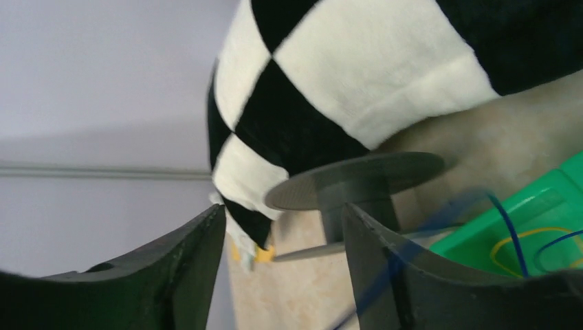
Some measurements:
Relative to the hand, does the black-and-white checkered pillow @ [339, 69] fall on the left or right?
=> right
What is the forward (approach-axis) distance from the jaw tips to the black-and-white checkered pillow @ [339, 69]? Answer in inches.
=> 6.8 inches
